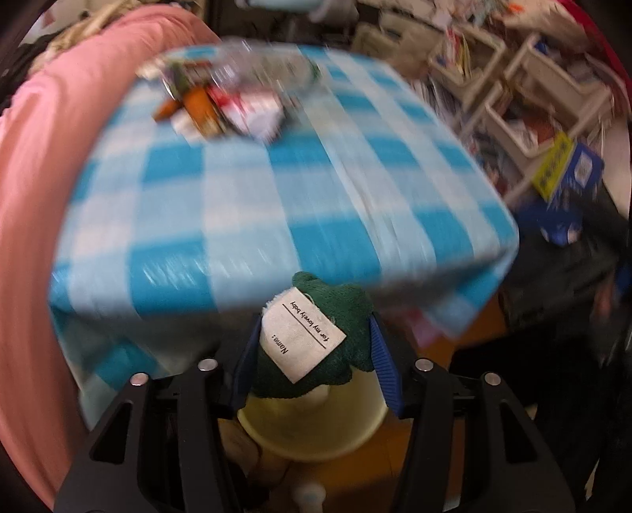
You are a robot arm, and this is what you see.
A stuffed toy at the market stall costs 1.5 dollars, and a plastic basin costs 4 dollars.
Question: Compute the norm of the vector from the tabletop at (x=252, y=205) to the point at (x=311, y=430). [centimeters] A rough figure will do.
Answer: approximately 38 cm

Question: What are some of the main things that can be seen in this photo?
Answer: There is a table with a checked cover, a green fuzzy object with a label, a pale round container, some storage bins, pink fabric and black gripper jaws.

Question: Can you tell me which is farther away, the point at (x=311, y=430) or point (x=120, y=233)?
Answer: the point at (x=311, y=430)

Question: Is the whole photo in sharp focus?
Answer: No, much of the background looks blurry, especially toward the edges.

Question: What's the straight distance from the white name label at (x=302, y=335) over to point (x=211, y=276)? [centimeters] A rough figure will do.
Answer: approximately 8 cm

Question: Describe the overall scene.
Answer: A black gripper holds a green fuzzy object with a white label above a pale round container on the floor. Behind it is a table with a blue and white checked cover and a pile of assorted items near its far end. Pink fabric runs along the left, and cluttered storage bins stand on the right.

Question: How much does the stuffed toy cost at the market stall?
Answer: 1.5 dollars

